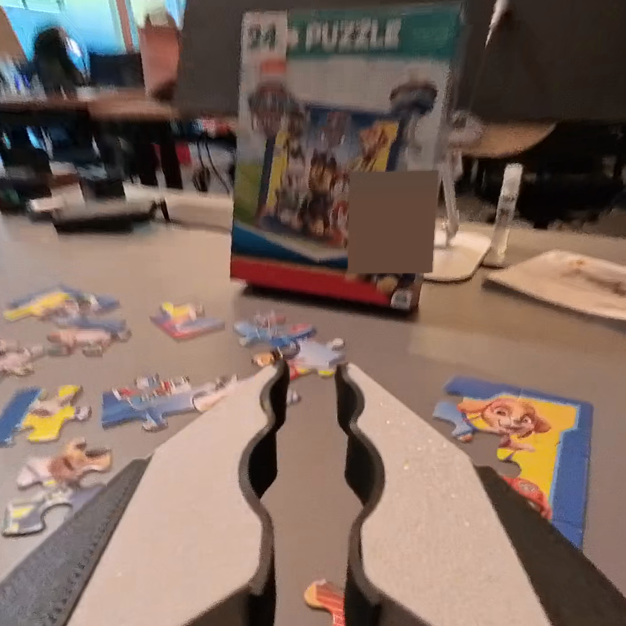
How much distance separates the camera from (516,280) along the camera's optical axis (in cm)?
48.9

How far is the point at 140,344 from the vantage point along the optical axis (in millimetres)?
401

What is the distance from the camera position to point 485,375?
344 millimetres

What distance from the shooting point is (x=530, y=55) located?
0.43 m

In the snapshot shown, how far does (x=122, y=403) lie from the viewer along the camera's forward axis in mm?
322

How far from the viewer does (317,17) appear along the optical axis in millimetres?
440

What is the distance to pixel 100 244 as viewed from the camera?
0.66m

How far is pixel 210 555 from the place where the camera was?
69mm

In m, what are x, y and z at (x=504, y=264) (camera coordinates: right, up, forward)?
(0.207, 0.042, 0.556)

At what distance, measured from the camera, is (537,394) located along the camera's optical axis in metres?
0.32
